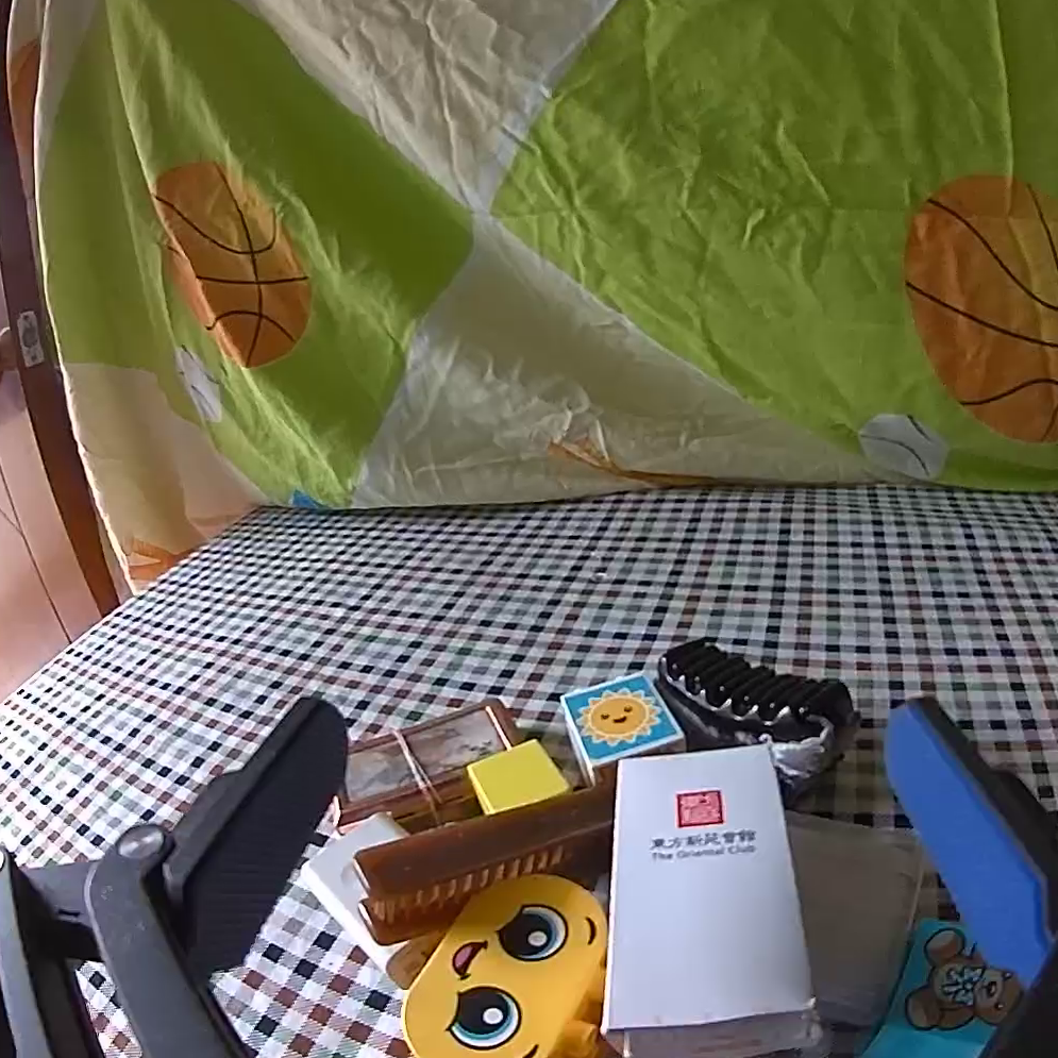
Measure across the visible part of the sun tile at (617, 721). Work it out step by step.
Real span ~ 3.3 cm
Edge pixels: (569, 740), (664, 703)
Apparent span = sqrt((664 - 569)**2 + (740 - 703)**2) = 102 px
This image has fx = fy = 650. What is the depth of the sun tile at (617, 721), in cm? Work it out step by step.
Distance from the camera = focal length * real span / apparent span = 650 * 3.3 / 102 = 21.0 cm
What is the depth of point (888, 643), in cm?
27.0
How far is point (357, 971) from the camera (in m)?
0.147
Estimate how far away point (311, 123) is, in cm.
34.3
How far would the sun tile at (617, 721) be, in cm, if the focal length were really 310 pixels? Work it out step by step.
Distance from the camera = focal length * real span / apparent span = 310 * 3.3 / 102 = 10.0 cm
